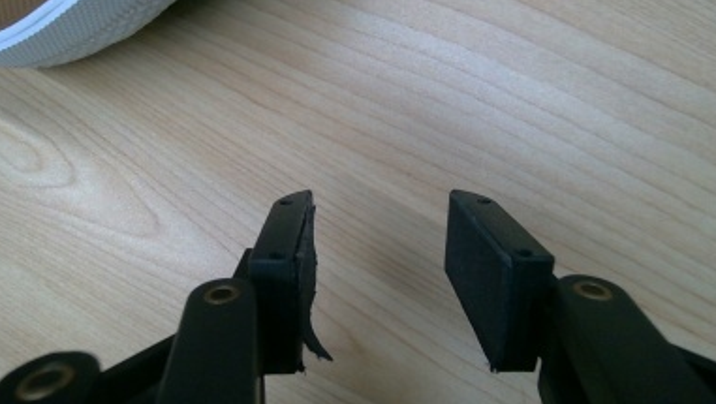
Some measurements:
Q: From this vantage point, how far off is the point at <363, 369> (cm)? Digits only.
A: 13.4
Q: Please tell me the depth of the point at <93, 166> as seen from the camera. I need it in cm. Digits only.
A: 14.1
Q: Determine whether the point at <673, 267> is positioned at a distance of less than 20cm from the camera. Answer yes or no.
A: yes
Q: Looking at this photo, what's the depth of the point at <104, 25> (cm)? Digits only.
A: 11.0
